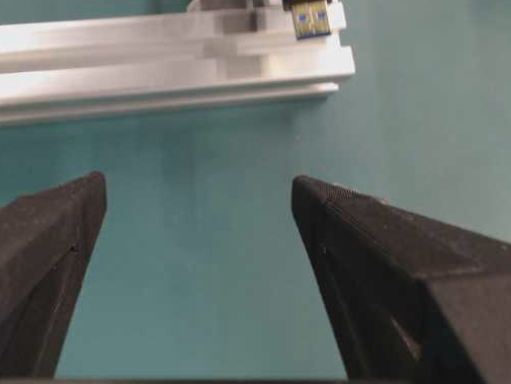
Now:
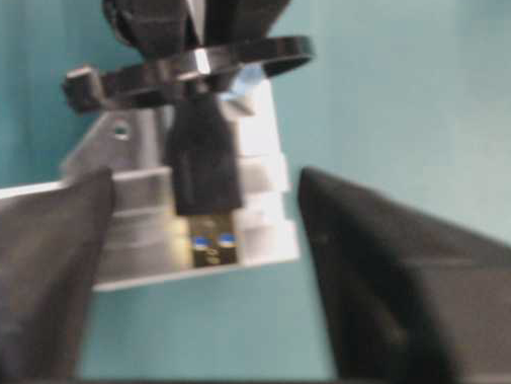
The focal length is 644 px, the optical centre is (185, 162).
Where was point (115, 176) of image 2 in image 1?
[227, 13]
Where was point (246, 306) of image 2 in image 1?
[315, 142]
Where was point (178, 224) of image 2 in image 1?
[272, 48]
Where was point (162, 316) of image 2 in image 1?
[251, 145]
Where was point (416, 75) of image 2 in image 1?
out of view
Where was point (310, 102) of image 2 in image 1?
out of view
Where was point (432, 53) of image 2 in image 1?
out of view
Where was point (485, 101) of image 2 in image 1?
[488, 6]
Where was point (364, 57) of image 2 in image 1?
out of view
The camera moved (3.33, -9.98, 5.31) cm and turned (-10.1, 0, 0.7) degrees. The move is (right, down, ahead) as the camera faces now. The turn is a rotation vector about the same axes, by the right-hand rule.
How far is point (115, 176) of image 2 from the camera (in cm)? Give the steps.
In image 1: (227, 13)
Lens distortion: small
With the camera's turn undone = (227, 13) rotated by (10.1, 0, -0.7) degrees = (227, -114)
Parallax in y = -114 − 176 = -290 px
Pixels from centre = -114 − 162 = -276 px
Depth = (focal length × move down − pixels from centre × move ahead) / parallax = (644 × (-9.98) − (-276) × 5.31) / (-290) = (-6427.12 − (-1465.56)) / (-290) = -4961.56 / (-290) = 17.1 cm
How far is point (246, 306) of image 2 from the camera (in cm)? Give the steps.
In image 1: (315, 142)
Lens distortion: small
With the camera's turn undone = (315, 142) rotated by (10.1, 0, -0.7) degrees = (317, 25)
Parallax in y = 25 − 306 = -281 px
Pixels from centre = 25 − 162 = -137 px
Depth = (focal length × move down − pixels from centre × move ahead) / parallax = (644 × (-9.98) − (-137) × 5.31) / (-281) = (-6427.12 − (-727.47)) / (-281) = -5699.65 / (-281) = 20.3 cm
